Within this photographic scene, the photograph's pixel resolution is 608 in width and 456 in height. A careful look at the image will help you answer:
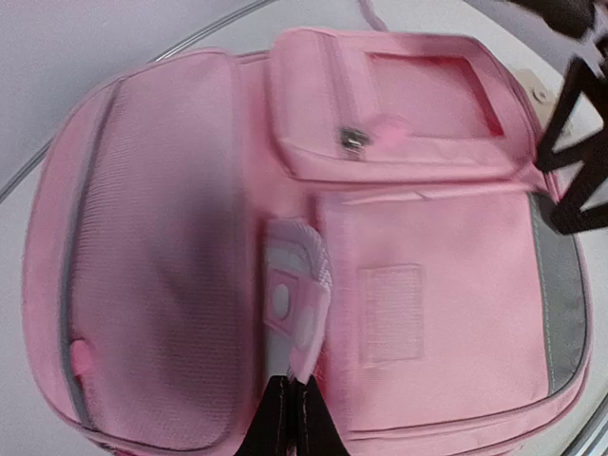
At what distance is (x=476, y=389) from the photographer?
0.361ft

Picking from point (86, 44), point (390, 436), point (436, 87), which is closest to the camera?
point (390, 436)

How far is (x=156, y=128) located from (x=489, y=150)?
18.3 cm

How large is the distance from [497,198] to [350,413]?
0.119 meters

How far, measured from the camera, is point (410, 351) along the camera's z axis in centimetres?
11.7

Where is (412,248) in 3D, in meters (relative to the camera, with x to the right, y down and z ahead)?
(0.050, 0.011, 0.132)

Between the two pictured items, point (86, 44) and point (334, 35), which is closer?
point (334, 35)

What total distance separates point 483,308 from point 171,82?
208 mm

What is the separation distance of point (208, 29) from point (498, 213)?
0.489 meters

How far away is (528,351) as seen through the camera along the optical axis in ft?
0.361

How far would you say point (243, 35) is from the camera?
0.416 m

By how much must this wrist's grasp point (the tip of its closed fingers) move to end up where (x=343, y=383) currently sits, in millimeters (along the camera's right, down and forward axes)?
(18, 11, 22)

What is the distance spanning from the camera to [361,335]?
0.396 feet

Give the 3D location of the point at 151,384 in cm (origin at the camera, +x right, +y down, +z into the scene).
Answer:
(-6.0, 6.8, 11.4)

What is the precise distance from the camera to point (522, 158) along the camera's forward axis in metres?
0.148

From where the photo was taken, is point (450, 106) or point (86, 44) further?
point (86, 44)

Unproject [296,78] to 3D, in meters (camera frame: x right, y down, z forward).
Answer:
(0.001, -0.076, 0.160)

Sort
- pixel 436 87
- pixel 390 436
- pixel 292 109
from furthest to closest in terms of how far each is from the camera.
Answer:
pixel 436 87, pixel 292 109, pixel 390 436

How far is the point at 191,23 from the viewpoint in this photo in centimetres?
43.2

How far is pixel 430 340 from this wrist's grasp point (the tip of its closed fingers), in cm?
5.9

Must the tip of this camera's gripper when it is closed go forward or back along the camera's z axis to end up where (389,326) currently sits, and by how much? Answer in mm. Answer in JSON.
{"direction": "forward", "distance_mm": 27}

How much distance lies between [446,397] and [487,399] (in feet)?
0.066

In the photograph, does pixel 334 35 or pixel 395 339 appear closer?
pixel 395 339

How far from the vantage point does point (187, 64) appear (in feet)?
0.593

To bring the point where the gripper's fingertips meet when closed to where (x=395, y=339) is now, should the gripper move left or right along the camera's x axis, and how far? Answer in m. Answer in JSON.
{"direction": "right", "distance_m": 0.039}

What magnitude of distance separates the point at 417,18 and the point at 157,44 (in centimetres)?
40.4

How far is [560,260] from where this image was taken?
4.76 inches
